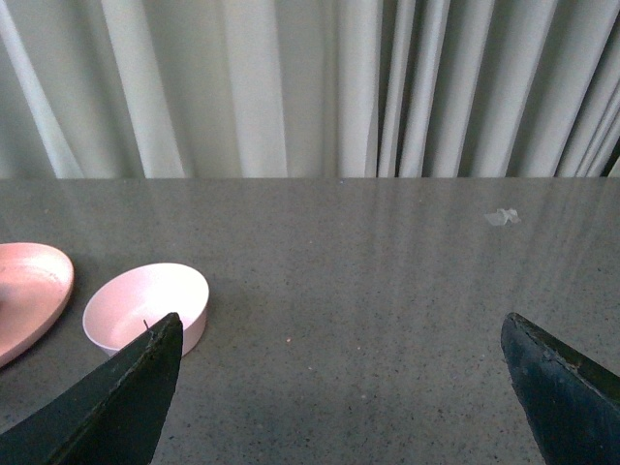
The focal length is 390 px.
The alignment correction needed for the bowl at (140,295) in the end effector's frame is 19.4 cm to the left and 19.7 cm down.
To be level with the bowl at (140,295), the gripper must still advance 25.6 cm.
